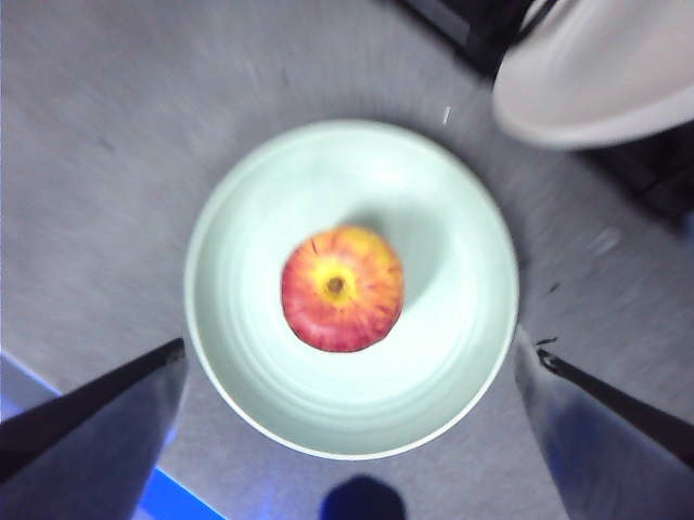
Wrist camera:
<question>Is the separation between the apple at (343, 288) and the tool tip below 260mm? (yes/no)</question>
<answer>yes</answer>
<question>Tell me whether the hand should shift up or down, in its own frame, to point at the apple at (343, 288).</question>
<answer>down</answer>
